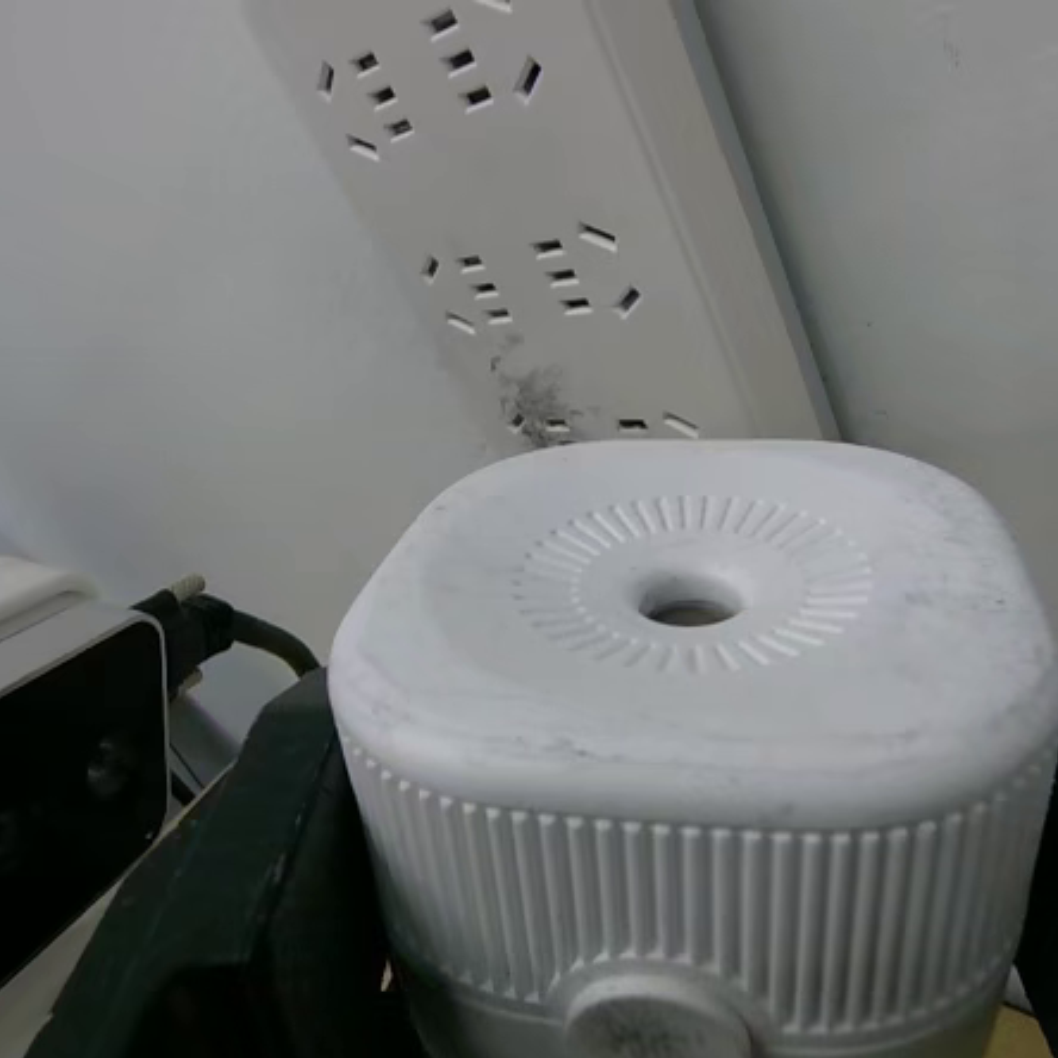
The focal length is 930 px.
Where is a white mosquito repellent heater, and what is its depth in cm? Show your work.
Pixel: (699, 716)
Opposite edges: (356, 792), (1047, 792)
Span in pixels = 1047 − 356 = 691 px
Physical span ≈ 4.9 cm
Depth = focal length × physical span ÷ span in pixels = 930 × 4.9 ÷ 691 = 6.6 cm
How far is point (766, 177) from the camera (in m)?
0.186
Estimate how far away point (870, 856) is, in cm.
5.8
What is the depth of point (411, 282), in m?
0.222
